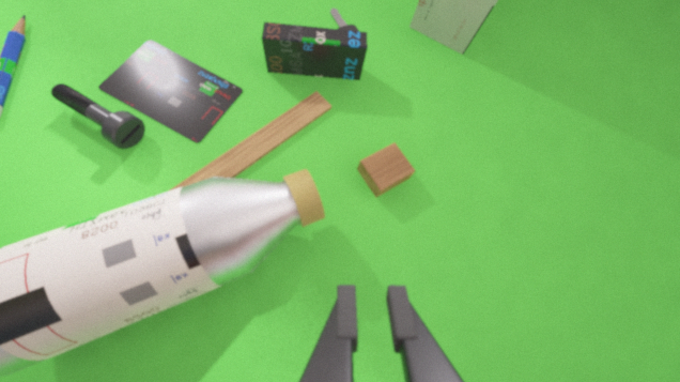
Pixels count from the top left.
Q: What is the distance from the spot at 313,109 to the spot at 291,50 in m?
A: 0.042 m
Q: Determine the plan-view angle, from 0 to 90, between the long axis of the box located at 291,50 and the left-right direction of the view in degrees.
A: 1 degree
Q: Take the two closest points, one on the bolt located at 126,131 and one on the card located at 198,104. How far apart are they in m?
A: 0.010 m
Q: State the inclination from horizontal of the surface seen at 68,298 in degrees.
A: 26 degrees
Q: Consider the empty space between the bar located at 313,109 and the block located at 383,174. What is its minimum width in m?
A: 0.048 m
